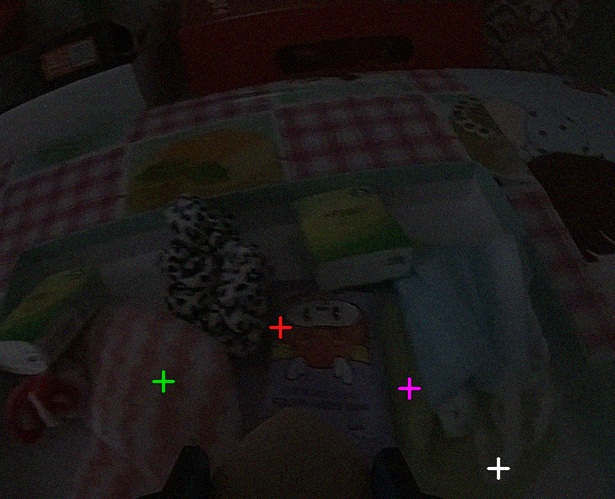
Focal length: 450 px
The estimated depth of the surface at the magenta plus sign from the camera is 181 mm.
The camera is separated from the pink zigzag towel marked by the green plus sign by 168 mm.
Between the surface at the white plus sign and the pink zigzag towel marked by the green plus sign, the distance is 147 mm.
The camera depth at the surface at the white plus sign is 160 mm.
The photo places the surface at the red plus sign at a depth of 195 mm.
